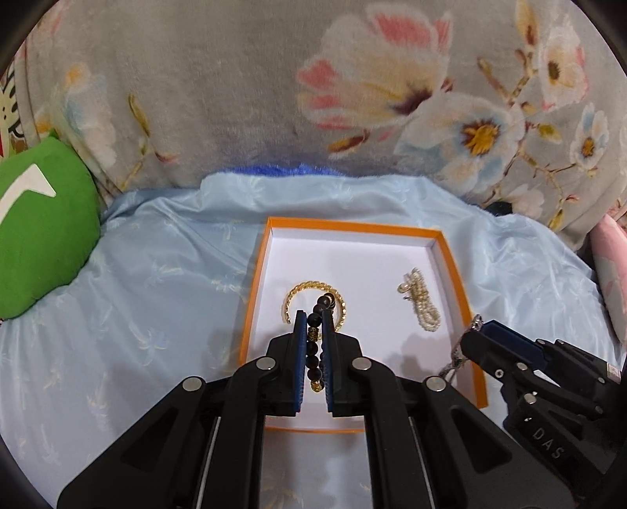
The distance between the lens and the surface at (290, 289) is 23.4 centimetres.
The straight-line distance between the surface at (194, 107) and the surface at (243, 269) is 21.2 centimetres.
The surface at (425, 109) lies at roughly 24.0 centimetres from the camera.
